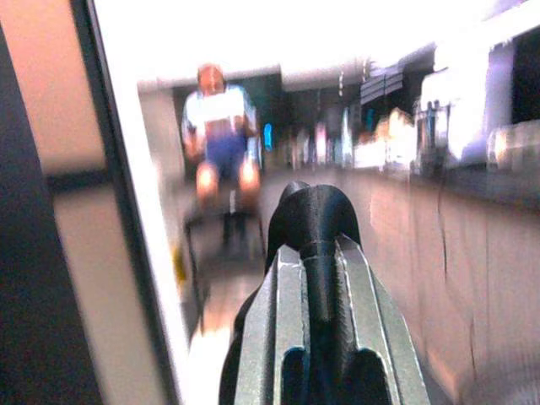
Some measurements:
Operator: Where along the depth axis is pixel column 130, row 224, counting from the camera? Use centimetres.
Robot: About 97.2 centimetres
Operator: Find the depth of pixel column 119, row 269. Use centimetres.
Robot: About 92.4 centimetres
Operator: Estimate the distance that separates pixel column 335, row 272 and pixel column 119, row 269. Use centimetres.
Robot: About 95.7 centimetres
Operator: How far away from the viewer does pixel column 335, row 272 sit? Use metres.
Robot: About 0.083 metres
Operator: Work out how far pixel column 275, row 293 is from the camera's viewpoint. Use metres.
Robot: About 0.077 metres
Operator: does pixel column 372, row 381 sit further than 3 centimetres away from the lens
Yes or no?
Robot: Yes
